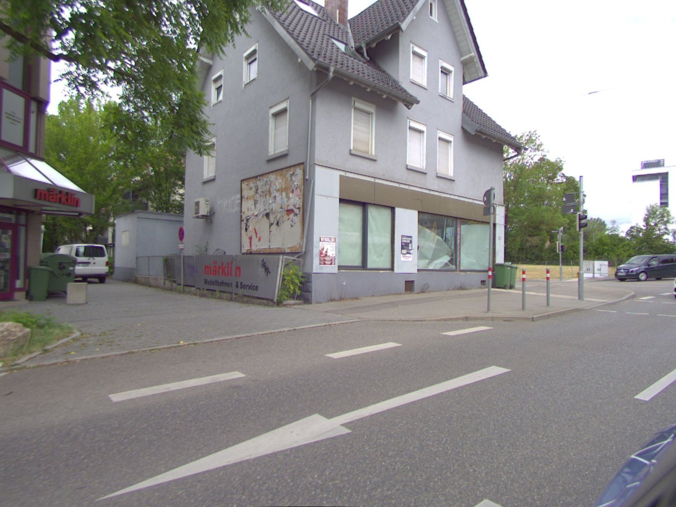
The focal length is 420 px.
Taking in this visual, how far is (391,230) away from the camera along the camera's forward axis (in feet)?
47.6

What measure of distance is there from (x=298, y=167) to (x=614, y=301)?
11.3 m

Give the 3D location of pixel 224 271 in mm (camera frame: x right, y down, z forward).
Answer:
(-3800, 562, 13851)

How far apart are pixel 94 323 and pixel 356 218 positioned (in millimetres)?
8024

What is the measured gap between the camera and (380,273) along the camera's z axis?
13791mm

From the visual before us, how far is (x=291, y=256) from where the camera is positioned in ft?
38.7

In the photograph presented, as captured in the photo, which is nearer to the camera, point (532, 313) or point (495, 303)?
point (532, 313)

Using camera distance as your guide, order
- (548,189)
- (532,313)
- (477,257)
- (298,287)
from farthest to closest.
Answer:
(548,189) → (477,257) → (298,287) → (532,313)

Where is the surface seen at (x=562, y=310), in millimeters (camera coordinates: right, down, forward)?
(5831, 1440, 11442)

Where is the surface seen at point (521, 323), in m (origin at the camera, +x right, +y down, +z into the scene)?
(4.01, 1.48, 9.52)

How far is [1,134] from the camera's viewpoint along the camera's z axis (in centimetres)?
1082

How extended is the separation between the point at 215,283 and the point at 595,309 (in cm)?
1176

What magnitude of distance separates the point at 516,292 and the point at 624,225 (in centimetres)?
4642

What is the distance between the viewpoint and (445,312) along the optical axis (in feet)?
34.5

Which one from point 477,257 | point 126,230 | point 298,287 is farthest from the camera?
point 126,230

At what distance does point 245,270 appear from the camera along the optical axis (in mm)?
12874

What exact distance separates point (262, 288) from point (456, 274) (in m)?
8.20

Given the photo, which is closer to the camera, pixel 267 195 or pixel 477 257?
pixel 267 195

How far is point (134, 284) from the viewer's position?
790 inches

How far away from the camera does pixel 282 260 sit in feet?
38.1

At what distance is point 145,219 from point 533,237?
5498cm

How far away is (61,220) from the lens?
2504 centimetres

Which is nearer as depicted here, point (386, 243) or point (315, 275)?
point (315, 275)
